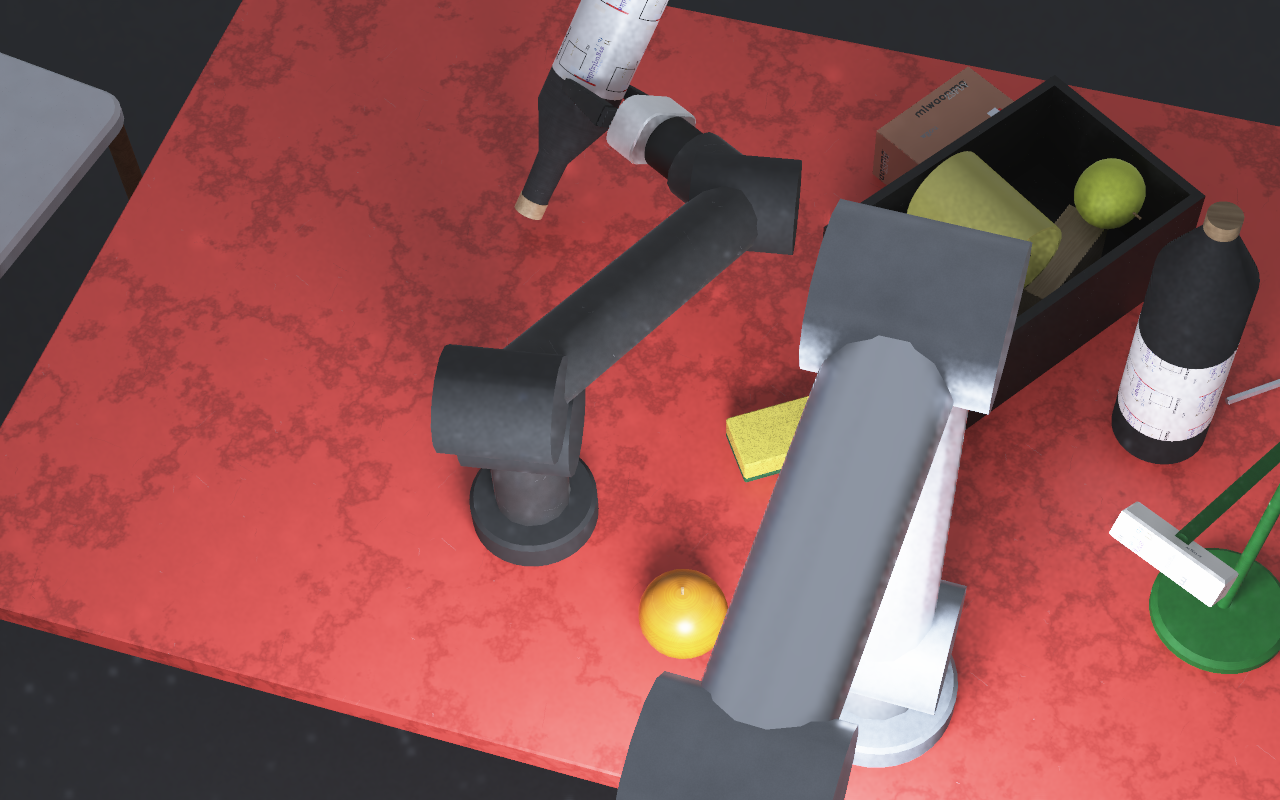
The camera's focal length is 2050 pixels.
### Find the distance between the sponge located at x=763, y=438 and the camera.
1.90 metres from the camera.

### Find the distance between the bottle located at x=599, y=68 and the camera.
1.96 metres from the camera.

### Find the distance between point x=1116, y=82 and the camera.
3.23 metres from the camera.

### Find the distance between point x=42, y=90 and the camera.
2.67 metres from the camera.

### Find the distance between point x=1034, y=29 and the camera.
3.29 metres from the camera.

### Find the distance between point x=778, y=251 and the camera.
1.88 metres from the camera.

